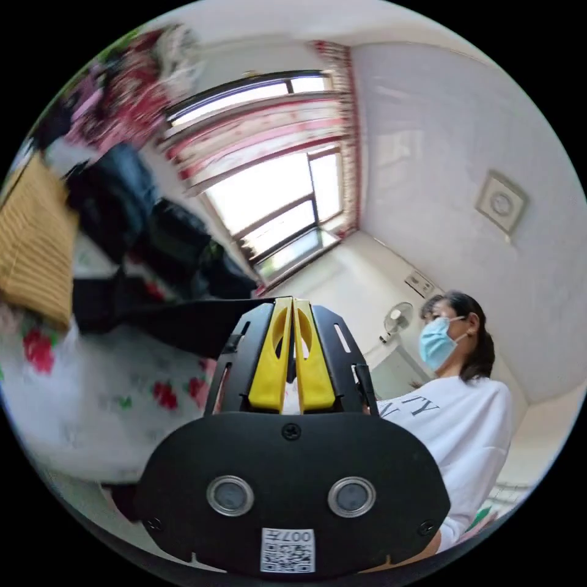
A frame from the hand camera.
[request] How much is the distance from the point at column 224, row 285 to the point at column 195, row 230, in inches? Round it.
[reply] 14 in
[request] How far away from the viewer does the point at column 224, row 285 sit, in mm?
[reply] 885 mm
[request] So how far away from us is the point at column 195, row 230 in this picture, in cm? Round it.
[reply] 79 cm
